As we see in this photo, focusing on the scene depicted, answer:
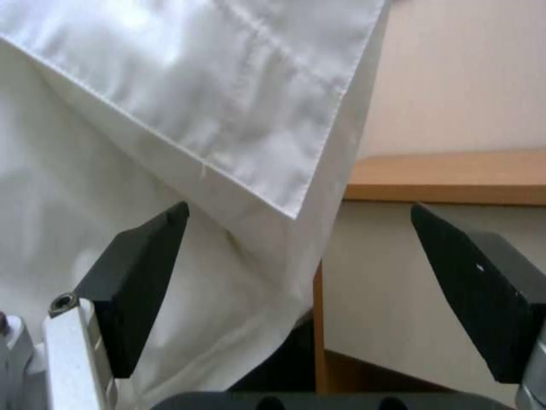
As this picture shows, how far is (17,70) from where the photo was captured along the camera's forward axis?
125mm

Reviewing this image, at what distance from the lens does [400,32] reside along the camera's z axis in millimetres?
539

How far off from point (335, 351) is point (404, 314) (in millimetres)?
93

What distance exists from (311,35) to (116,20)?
0.075 metres

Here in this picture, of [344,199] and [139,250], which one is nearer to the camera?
[139,250]

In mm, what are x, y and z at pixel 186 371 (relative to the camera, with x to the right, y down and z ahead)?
(-61, 89, 196)

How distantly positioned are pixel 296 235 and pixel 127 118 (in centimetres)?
12.4

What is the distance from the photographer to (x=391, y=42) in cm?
55.1

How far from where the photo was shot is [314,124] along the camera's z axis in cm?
12.2

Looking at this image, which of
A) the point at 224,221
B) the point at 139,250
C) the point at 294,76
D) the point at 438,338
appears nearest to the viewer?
the point at 139,250

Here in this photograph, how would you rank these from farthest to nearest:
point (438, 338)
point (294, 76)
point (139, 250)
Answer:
point (438, 338) → point (294, 76) → point (139, 250)

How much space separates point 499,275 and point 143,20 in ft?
0.438

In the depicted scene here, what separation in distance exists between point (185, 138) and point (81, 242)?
0.266ft

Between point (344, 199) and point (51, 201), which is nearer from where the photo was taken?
point (51, 201)

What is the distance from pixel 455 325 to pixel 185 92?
0.951 feet

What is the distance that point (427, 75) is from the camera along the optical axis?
524 mm

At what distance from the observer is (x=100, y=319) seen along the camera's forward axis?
7.3cm

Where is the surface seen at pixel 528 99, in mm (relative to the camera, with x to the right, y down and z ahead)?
(420, -129, 456)

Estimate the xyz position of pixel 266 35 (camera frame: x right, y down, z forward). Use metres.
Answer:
(-0.003, -0.051, 0.112)

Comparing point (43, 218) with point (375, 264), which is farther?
point (375, 264)

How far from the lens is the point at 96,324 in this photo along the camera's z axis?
0.071 metres

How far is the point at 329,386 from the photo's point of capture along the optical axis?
36.3 centimetres

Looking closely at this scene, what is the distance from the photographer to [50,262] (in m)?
0.136
